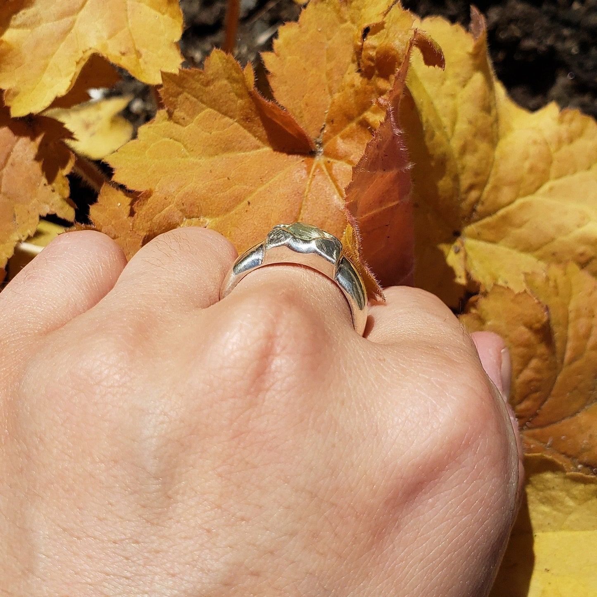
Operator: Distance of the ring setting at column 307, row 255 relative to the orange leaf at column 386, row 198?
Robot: 2.1cm
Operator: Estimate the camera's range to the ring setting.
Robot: 11.6cm
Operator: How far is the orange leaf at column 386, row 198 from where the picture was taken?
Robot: 13.0cm
